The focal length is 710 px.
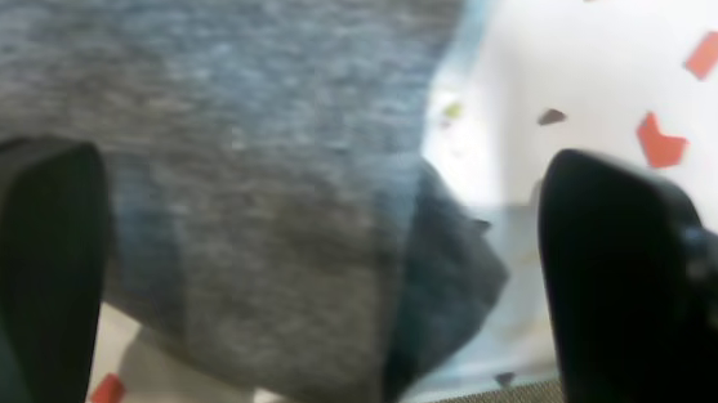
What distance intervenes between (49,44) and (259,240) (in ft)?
0.18

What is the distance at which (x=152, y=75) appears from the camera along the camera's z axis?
0.444 ft

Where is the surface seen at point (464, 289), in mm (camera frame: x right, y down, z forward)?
(21, 18, 144)

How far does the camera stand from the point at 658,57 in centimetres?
14.7

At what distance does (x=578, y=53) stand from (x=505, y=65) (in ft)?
0.05

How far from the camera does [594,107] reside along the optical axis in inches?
5.88

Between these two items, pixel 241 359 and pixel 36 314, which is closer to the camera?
pixel 36 314

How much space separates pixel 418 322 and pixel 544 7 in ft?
0.22

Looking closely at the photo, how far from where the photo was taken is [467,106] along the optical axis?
15.0 centimetres

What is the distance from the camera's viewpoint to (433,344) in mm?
141

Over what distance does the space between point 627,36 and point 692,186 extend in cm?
3.4

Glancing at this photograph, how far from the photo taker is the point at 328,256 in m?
0.13

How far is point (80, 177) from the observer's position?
9.1cm

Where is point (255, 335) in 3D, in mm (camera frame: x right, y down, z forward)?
(-20, 26, 132)

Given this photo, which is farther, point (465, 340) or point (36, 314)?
point (465, 340)

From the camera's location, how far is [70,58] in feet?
0.45

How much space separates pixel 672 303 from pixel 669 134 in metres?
0.09

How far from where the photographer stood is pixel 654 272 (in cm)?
7.7

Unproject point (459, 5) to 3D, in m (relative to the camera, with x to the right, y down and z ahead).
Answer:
(0.018, -0.036, 0.135)
